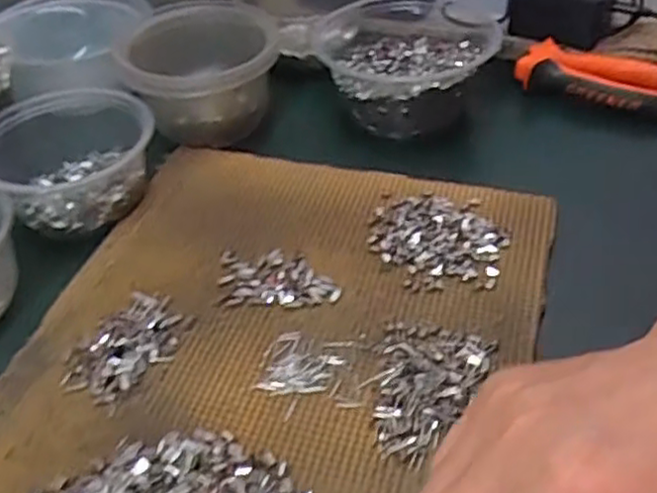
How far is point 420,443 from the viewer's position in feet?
1.026

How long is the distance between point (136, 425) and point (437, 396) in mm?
146

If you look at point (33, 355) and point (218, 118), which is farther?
point (218, 118)

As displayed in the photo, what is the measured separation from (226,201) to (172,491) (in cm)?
21.4

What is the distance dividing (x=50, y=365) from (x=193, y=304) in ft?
0.263

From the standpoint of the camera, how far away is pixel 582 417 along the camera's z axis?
204 mm

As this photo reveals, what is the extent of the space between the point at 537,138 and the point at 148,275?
30.9 centimetres

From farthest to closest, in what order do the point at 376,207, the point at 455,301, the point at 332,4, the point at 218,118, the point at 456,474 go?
the point at 332,4 → the point at 218,118 → the point at 376,207 → the point at 455,301 → the point at 456,474

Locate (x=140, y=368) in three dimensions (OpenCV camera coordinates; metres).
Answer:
(-0.097, 0.063, 0.359)

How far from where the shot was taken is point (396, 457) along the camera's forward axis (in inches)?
12.33

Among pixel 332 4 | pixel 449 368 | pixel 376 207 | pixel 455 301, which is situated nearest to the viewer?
pixel 449 368

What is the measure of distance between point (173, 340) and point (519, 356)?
7.14 inches

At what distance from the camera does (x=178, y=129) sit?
0.500m

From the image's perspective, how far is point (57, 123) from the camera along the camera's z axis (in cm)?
49.0

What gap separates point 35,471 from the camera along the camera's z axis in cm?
32.7

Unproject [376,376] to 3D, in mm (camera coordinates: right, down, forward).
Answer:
(24, 65, 345)

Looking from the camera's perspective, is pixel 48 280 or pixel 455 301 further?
pixel 48 280

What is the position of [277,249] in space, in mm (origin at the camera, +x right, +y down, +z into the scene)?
(-31, 2, 418)

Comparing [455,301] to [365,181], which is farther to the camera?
[365,181]

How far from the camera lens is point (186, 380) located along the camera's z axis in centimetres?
35.7

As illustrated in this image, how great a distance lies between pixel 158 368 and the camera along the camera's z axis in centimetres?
36.0

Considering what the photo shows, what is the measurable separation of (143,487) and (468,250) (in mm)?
219

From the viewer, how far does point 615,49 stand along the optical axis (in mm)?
560
